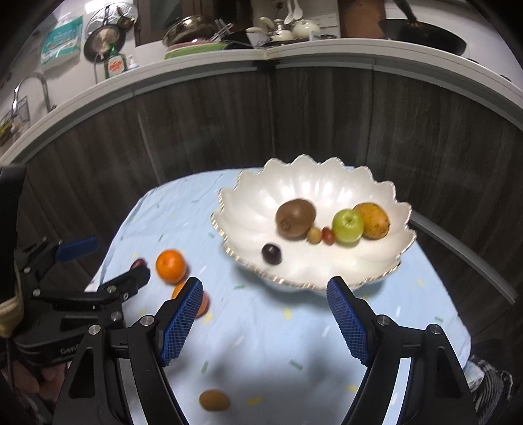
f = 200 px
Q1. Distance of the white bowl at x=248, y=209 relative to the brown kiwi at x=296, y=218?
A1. ~0.096 m

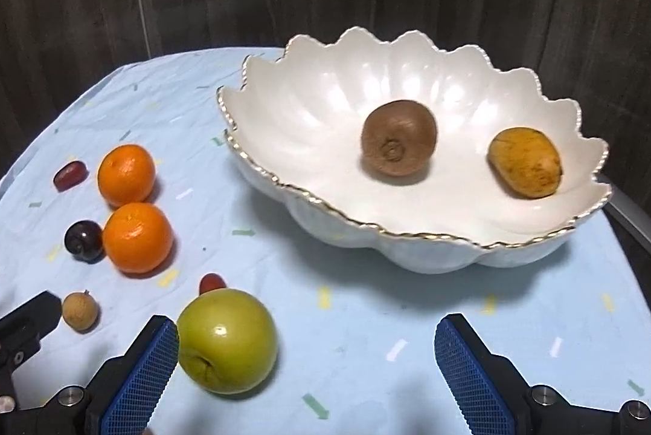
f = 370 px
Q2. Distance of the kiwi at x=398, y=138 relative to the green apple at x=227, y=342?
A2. ~0.169 m

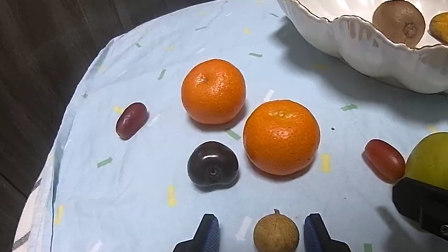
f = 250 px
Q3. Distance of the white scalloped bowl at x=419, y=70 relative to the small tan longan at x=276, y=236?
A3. ~0.139 m

